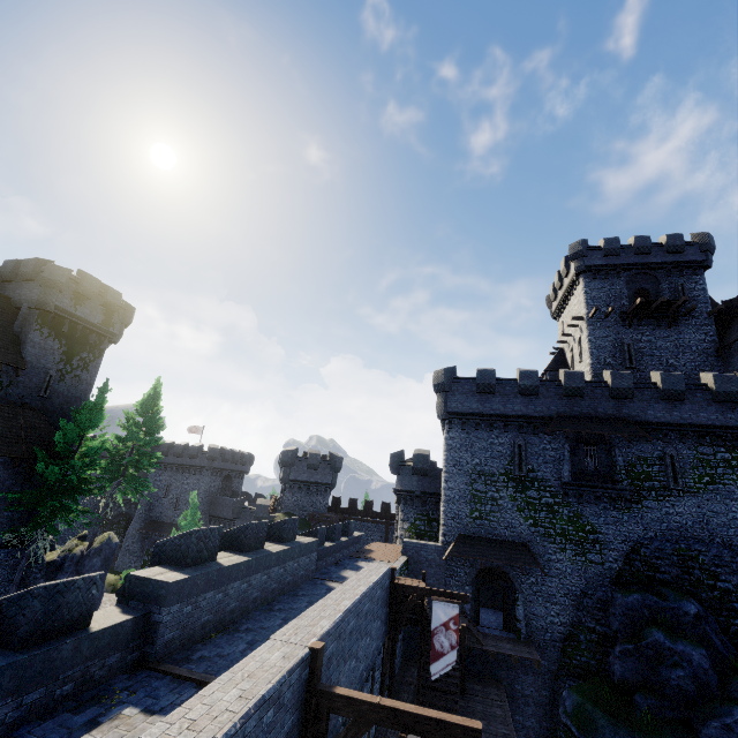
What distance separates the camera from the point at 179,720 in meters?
4.97

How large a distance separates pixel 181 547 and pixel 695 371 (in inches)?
1511

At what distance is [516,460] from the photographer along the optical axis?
2617 cm

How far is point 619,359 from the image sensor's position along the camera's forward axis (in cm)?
3216

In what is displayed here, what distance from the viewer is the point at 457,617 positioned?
50.2 ft

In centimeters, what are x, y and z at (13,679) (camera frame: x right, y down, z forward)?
(-569, 497, 590)

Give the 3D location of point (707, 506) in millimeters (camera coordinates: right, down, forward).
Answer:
(21095, 8589, 23000)

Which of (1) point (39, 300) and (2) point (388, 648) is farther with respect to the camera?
(1) point (39, 300)

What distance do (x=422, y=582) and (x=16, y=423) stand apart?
28029 mm

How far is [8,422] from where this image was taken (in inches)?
960

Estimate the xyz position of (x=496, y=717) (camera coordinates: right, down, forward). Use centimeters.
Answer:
(637, 1744, 1845)

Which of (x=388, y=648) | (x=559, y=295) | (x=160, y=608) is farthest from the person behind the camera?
(x=559, y=295)

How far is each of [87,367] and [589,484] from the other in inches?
1582

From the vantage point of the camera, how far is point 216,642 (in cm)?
969

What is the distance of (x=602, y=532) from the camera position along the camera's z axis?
23797mm

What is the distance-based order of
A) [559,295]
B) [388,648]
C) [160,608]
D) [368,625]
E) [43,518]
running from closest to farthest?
[160,608] < [368,625] < [388,648] < [43,518] < [559,295]

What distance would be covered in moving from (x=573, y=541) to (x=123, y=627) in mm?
25215

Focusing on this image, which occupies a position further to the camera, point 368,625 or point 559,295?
point 559,295

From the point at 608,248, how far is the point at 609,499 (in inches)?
925

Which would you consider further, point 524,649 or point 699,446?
point 699,446

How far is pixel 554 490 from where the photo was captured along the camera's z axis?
82.6ft

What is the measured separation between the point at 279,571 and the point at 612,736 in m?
17.5

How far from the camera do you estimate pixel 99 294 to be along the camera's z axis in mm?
31859
